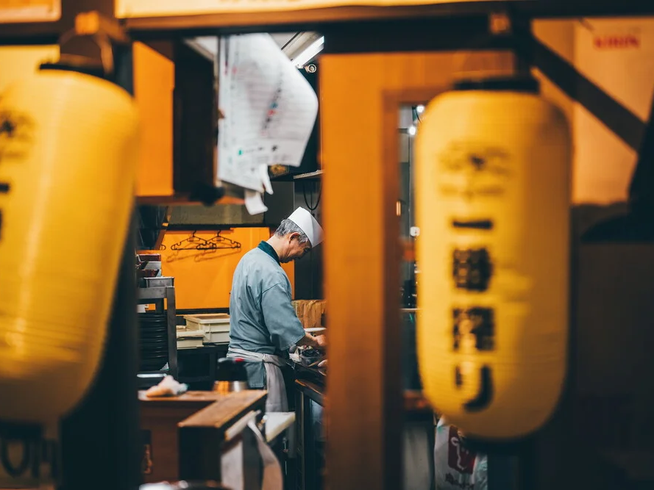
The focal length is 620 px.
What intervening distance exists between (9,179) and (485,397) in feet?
5.72

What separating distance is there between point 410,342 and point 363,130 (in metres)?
2.99

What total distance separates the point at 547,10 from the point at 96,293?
217 cm

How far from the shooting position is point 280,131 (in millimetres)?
3342

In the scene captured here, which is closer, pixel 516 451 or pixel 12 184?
pixel 12 184

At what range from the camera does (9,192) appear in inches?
79.2

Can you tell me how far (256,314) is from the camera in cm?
679

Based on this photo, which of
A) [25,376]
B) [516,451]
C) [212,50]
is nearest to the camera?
[25,376]

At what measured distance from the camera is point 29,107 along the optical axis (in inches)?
80.7

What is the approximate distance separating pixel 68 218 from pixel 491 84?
4.94 ft

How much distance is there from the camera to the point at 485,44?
2.73 m

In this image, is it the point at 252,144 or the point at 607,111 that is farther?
the point at 252,144

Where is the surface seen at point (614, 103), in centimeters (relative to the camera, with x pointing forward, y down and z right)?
(270, -61, 124)

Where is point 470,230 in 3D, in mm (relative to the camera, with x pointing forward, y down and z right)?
(2048, -49, 473)

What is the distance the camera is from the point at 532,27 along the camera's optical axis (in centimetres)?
272

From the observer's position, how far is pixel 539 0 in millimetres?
2675

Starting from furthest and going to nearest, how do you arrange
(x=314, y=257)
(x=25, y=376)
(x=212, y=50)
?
(x=314, y=257)
(x=212, y=50)
(x=25, y=376)

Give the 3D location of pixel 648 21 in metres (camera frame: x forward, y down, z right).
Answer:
(2.71, -0.97, 1.39)

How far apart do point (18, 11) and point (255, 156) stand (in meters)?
1.31

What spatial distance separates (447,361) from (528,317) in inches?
11.9

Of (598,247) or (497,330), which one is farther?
(598,247)

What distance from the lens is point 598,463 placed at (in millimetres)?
2754

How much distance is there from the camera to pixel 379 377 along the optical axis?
280 cm
